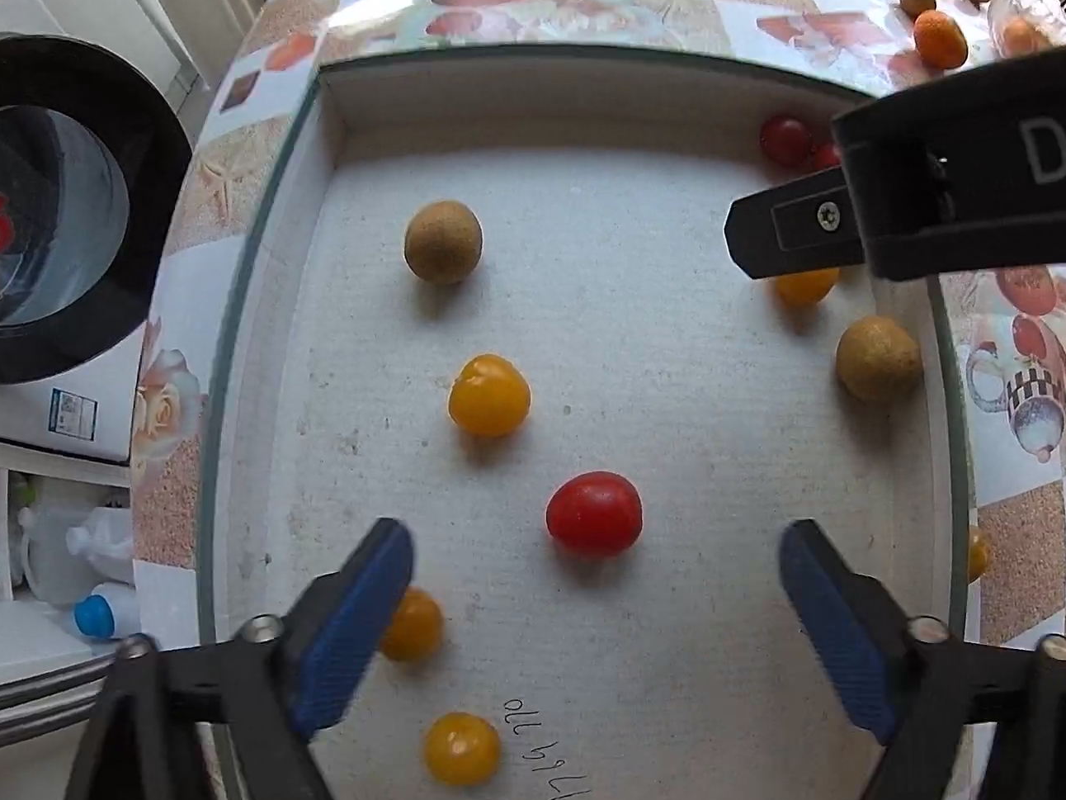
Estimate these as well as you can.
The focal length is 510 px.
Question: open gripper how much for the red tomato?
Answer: 1.0 in

